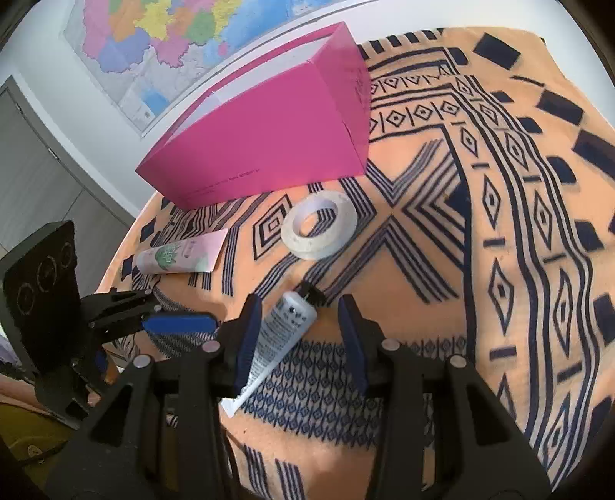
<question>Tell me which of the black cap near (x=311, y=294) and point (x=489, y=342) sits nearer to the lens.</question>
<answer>point (x=489, y=342)</answer>
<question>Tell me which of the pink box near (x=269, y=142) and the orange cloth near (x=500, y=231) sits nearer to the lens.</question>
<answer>the orange cloth</answer>
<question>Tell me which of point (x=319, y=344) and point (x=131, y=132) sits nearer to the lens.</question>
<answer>point (x=319, y=344)</answer>
